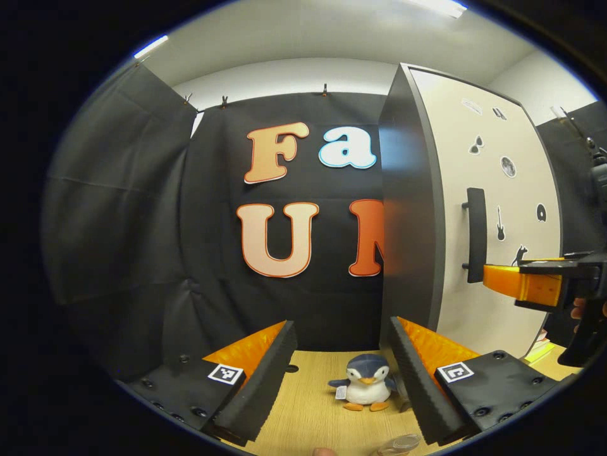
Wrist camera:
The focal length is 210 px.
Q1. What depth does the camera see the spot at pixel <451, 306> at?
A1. 22.3 centimeters.

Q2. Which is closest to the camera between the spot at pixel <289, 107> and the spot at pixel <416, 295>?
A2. The spot at pixel <416, 295>.

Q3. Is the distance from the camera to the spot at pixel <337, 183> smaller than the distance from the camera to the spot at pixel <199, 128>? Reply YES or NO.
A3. YES.

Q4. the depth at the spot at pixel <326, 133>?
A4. 79.6 centimeters.

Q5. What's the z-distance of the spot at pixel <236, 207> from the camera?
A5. 82.3 centimeters.

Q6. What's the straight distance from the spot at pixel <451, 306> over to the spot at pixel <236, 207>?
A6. 81.7 centimeters.

